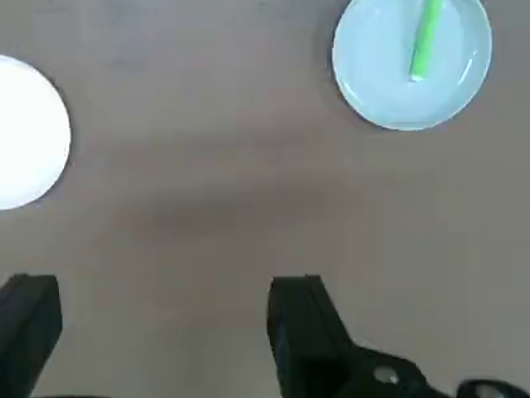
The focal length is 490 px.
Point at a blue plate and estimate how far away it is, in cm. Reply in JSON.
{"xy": [377, 73], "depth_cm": 57.0}
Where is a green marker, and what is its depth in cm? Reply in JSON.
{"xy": [428, 24], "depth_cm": 55.0}
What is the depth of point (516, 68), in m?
0.577
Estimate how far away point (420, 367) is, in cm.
63.0
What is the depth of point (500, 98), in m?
0.582
